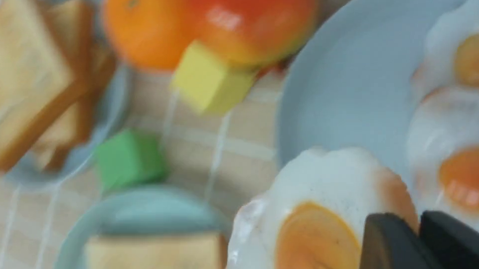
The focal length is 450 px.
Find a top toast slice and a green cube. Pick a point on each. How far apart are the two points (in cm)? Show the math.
Top toast slice: at (19, 84), depth ≈ 36.2 cm
Green cube: at (129, 158), depth ≈ 31.2 cm
Difference in the image plane ≈ 11.4 cm
Depth difference = 36.2 - 31.2 = 5.0 cm
Straight-line distance = sqrt(difference in the image plane^2 + depth difference^2) = sqrt(11.4^2 + 5.0^2) = 12.4 cm
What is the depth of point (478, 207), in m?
0.225
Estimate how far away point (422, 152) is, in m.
0.239
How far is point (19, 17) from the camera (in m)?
0.362
